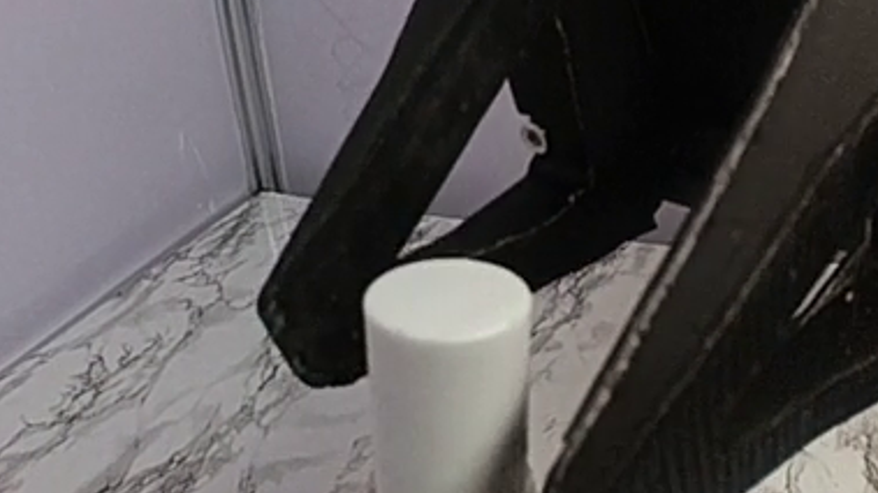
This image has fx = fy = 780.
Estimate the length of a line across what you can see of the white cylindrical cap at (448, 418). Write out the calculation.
Actual span ≈ 1.5 cm
Edges: (374, 418), (527, 418)
Span in pixels = 527 − 374 = 153 px
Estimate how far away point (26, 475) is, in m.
0.47
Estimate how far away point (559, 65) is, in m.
0.12
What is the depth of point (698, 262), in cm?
6.1
